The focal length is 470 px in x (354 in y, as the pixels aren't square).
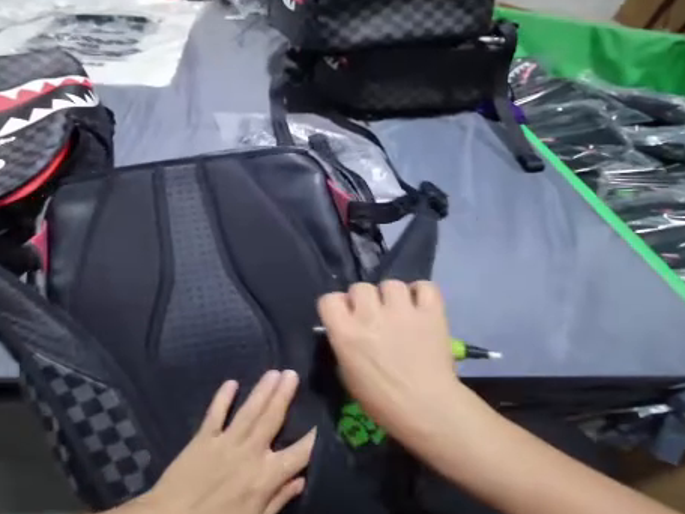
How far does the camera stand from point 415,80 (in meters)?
0.835

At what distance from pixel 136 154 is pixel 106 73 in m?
0.387

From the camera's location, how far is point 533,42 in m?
2.032

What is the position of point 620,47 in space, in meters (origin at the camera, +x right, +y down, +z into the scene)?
(1.086, -1.128, 2.010)

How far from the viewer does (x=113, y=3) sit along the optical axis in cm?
116.3

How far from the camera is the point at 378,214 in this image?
0.461 meters

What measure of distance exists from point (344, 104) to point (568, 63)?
1656 millimetres

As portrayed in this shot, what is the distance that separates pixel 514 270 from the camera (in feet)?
2.116

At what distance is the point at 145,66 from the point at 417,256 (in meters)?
0.885

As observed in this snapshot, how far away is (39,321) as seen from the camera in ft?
1.304

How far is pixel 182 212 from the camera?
446 mm

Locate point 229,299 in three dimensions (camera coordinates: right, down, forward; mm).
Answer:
(-108, 51, 445)

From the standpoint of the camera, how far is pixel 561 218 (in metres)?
0.737

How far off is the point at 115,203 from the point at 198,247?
104 millimetres

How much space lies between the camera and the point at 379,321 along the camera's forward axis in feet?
1.138

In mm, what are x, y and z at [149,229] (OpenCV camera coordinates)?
(-189, -34, 437)
